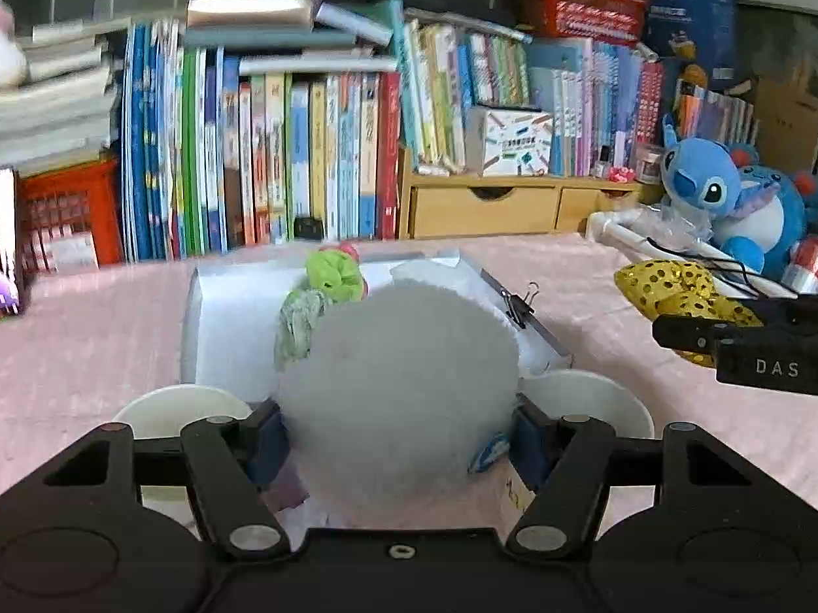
<question>30 mm of clearance, enough for the white fluffy pompom at (405,384)? (Y/N)</question>
<answer>N</answer>
